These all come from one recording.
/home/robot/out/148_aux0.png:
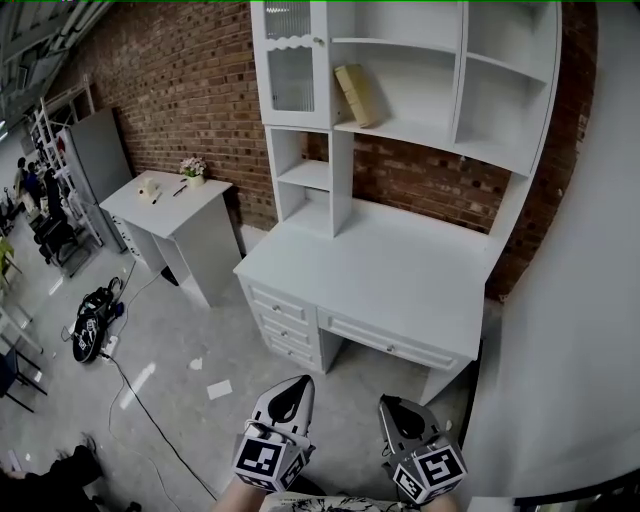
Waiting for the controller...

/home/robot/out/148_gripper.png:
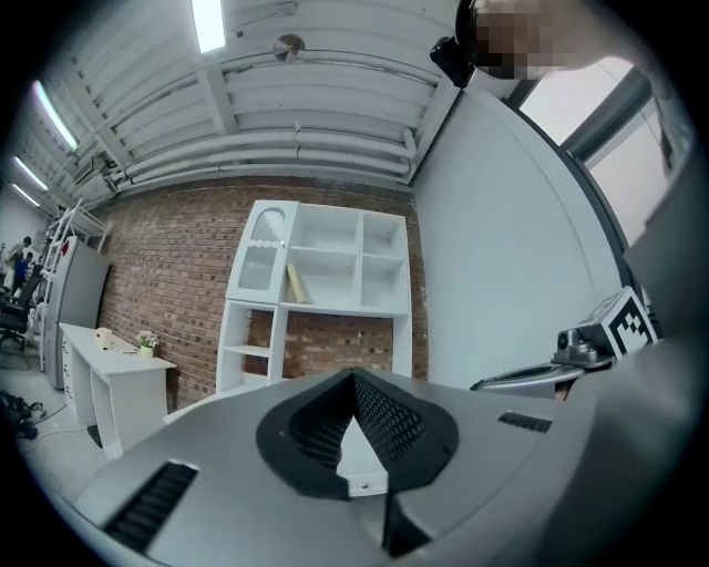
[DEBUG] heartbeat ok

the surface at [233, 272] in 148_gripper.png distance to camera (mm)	786
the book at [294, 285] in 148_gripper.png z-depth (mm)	844
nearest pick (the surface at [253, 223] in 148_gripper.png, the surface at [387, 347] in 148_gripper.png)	surface at [253, 223] in 148_gripper.png
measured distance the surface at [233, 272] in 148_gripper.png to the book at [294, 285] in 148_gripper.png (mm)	350
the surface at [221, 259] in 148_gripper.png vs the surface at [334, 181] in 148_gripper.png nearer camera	surface at [221, 259] in 148_gripper.png
